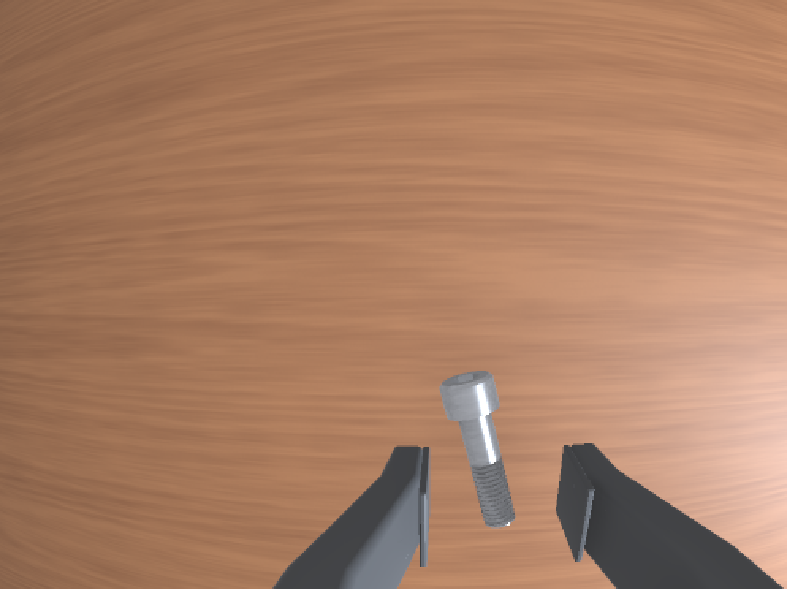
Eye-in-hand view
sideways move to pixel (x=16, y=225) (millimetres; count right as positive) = -232
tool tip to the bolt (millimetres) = 20
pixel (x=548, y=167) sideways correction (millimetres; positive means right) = +22
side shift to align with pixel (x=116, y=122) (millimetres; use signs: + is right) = -160
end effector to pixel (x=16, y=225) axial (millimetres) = 45
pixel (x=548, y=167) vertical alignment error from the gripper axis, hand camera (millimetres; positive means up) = +97
